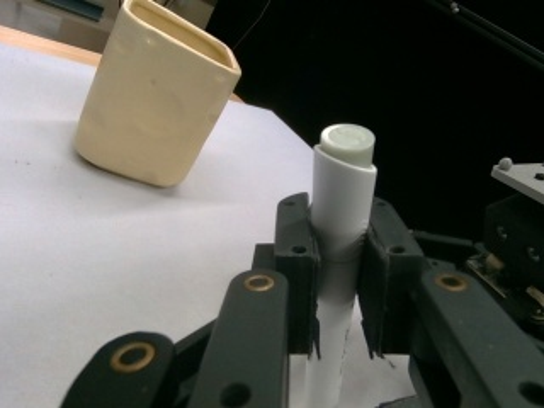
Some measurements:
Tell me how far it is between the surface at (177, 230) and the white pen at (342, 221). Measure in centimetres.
Close to 20.0cm.
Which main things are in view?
A cream-coloured cup, a white marker and black gripper fingers
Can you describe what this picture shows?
A black robot gripper holds a white marker upright over a white surface, with a cream-coloured container standing nearby.
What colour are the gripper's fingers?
Black
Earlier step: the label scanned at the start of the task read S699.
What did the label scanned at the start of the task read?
S699
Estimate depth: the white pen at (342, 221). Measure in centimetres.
Estimated at 8.7cm.
